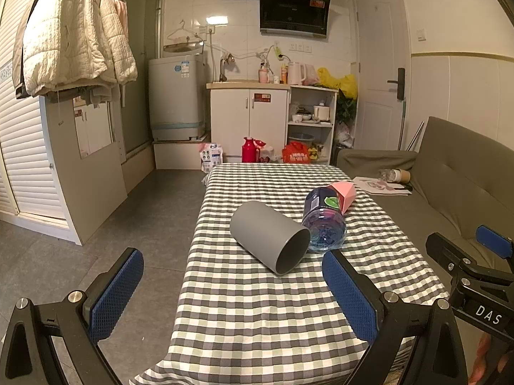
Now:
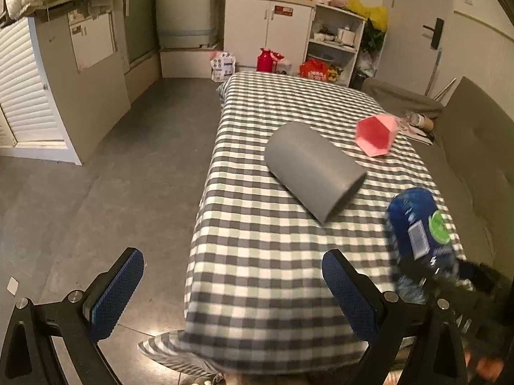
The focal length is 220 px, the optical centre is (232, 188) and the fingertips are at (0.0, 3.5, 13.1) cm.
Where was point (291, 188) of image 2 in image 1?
[252, 252]
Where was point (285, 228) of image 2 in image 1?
[247, 280]
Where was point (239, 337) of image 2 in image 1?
[210, 356]
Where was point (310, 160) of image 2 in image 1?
[259, 228]
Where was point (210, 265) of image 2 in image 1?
[189, 306]
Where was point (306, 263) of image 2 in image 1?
[264, 303]
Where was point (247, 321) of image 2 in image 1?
[216, 345]
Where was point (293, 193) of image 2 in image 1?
[254, 255]
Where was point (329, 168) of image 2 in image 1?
[276, 230]
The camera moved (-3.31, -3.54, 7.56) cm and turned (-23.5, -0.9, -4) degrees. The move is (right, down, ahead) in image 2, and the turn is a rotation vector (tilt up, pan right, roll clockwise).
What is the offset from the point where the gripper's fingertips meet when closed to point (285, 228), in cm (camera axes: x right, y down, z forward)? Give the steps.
Same point in image 1: (247, 280)
Lens distortion: too large to triangulate
Depth by eye ≈ 21.4 cm
Right of the camera ≈ 5.3 cm
Down from the camera ≈ 4.0 cm
Offset = (right, down, depth) - fingertips = (5.3, 4.0, 21.4) - (0.0, 3.5, 13.1) = (5.3, 0.5, 8.3) cm
Would the fingertips close on that exact spot? no
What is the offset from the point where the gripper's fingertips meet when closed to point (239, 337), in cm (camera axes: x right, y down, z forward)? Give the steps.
Same point in image 1: (210, 356)
Lens distortion: too large to triangulate
Depth by eye ≈ 14.5 cm
Right of the camera ≈ 0.6 cm
Down from the camera ≈ 11.8 cm
Offset = (right, down, depth) - fingertips = (0.6, 11.8, 14.5) - (0.0, 3.5, 13.1) = (0.6, 8.3, 1.4) cm
Would the fingertips close on that exact spot? no
